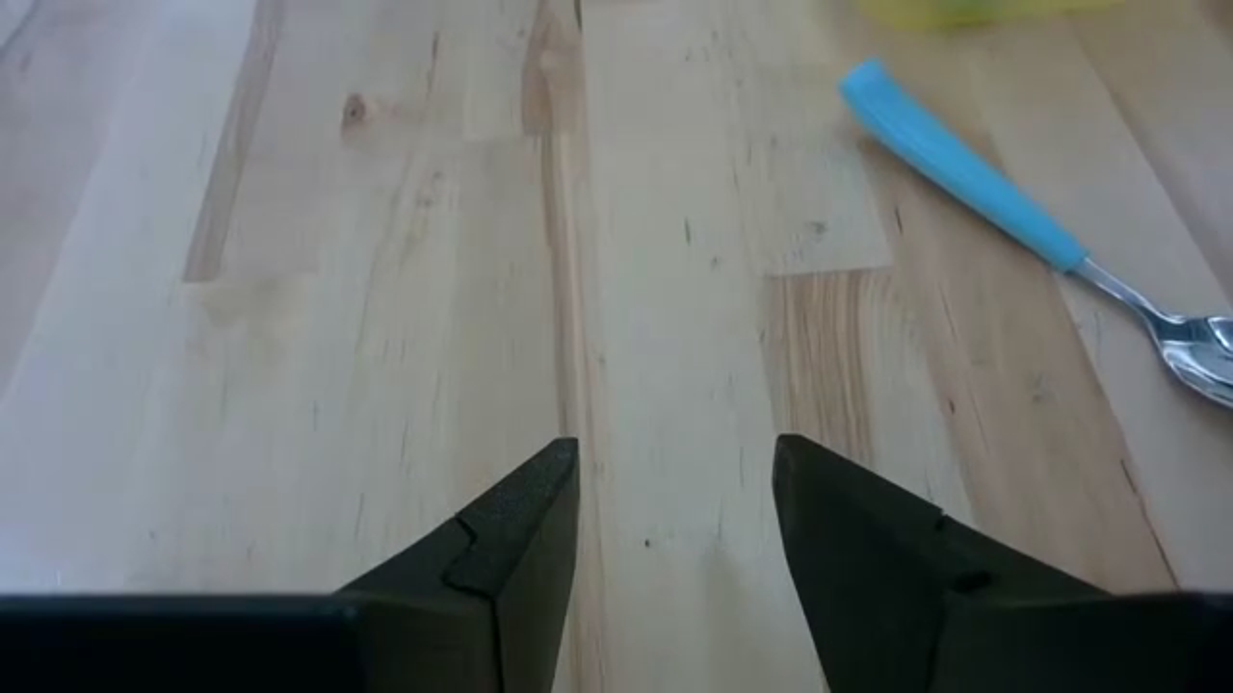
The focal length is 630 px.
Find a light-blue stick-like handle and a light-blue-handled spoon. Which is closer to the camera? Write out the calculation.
Light-blue stick-like handle: at (900, 124), depth ≈ 19.0 cm
Light-blue-handled spoon: at (1191, 337), depth ≈ 16.1 cm
Comparison: 16.1 < 19.0
Closer to the camera: light-blue-handled spoon
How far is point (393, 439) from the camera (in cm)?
16.8
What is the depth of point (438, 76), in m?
0.228
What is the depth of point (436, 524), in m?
0.157
